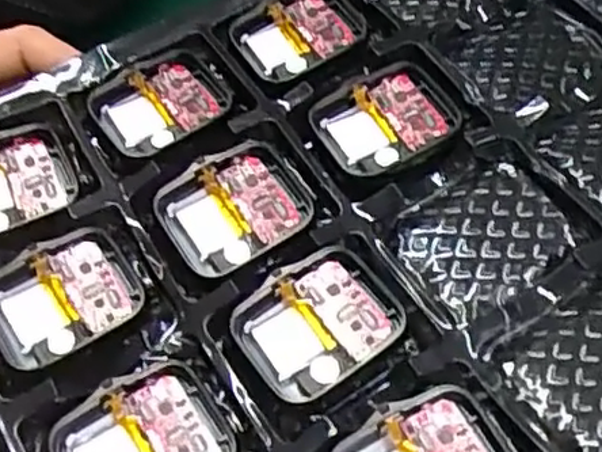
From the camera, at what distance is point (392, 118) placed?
0.900ft

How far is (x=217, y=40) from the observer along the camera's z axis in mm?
299

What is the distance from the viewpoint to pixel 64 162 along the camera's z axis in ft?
0.890

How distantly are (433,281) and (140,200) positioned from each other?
0.302 ft

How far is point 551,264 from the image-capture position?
247mm

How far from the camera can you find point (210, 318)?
24.0cm

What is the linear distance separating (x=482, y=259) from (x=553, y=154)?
4.5 centimetres

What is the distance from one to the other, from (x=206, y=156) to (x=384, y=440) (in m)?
0.103

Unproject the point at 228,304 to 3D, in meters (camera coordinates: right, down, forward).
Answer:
(-0.021, 0.022, 0.241)

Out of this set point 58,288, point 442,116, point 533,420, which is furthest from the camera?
point 442,116

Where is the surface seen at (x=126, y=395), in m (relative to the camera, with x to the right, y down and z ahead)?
(-0.047, 0.046, 0.227)

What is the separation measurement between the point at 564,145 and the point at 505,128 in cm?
2.0

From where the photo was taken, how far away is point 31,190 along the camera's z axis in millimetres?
266

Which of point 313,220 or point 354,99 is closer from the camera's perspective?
point 313,220

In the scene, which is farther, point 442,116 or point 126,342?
point 442,116

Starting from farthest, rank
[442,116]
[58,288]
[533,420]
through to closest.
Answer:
[442,116]
[58,288]
[533,420]

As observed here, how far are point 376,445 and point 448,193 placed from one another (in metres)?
0.084

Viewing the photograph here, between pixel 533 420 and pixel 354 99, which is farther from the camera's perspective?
pixel 354 99

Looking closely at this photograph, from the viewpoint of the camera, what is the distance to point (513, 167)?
0.261m

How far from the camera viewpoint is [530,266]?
24.7 centimetres

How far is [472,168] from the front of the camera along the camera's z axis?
26.3 cm

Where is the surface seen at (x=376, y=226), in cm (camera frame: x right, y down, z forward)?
(2.3, 0.0, 25.4)

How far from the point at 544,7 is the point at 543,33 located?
0.046ft
